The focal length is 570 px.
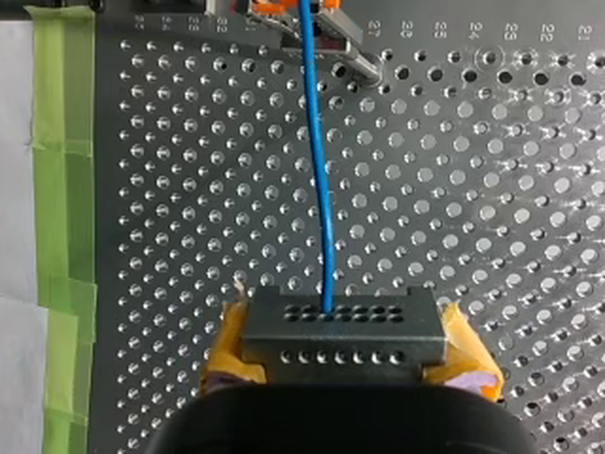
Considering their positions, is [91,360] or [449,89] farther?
[91,360]

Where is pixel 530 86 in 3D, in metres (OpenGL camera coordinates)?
(0.132, 0.082, -0.327)

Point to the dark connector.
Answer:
[345,322]

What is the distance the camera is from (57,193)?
43.0 centimetres

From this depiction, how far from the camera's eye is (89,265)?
431mm

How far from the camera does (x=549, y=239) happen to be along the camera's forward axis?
0.34m

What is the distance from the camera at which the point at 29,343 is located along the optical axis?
1.503 feet

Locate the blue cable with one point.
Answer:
[316,159]

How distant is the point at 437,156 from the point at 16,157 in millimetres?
308

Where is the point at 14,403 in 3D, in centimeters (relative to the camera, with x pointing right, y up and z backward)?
(-23.3, -14.3, -47.3)

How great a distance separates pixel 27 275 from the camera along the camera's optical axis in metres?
0.45

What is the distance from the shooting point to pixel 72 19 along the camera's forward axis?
0.41 metres

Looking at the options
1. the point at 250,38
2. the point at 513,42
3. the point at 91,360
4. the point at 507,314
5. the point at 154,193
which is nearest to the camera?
the point at 513,42

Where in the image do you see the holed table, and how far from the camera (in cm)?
(545, 235), 33.5 cm

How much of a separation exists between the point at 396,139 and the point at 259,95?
3.70 inches

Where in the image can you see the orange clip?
(267,8)

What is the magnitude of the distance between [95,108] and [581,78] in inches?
12.49

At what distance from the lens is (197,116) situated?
0.39m

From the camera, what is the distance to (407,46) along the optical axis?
0.34 metres

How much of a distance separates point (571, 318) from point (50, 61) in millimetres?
390

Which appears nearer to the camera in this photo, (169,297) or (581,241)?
(581,241)
